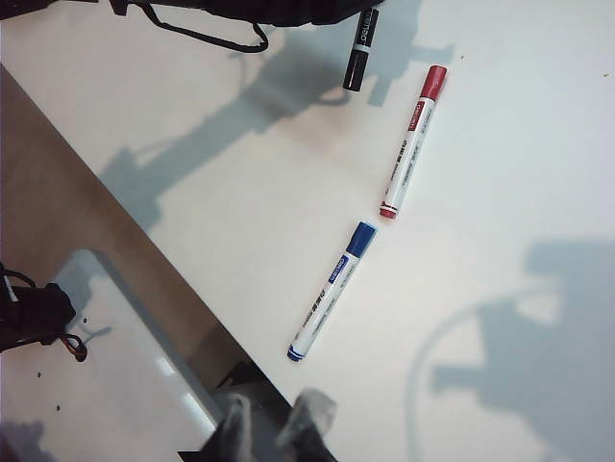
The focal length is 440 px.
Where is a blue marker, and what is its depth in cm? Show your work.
Location: (363, 233)
Edge pixels: (293, 359), (369, 224)
Size in the image = sqrt((369 - 293)^2 + (359 - 224)^2) = 155 px
Physical size: about 14.4 cm
Distance from the camera = focal length * physical size / size in the image = 440 * 14.4 / 155 = 40.9 cm
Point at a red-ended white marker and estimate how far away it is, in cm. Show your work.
Location: (421, 115)
Edge pixels: (386, 217), (439, 66)
Size in the image = sqrt((439 - 386)^2 + (217 - 66)^2) = 160 px
Physical size: about 14.4 cm
Distance from the camera = focal length * physical size / size in the image = 440 * 14.4 / 160 = 39.6 cm
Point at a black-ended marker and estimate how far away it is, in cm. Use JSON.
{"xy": [366, 28], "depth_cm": 35.7}
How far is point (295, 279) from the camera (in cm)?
43.1
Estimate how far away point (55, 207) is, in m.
1.66
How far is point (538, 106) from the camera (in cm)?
37.6
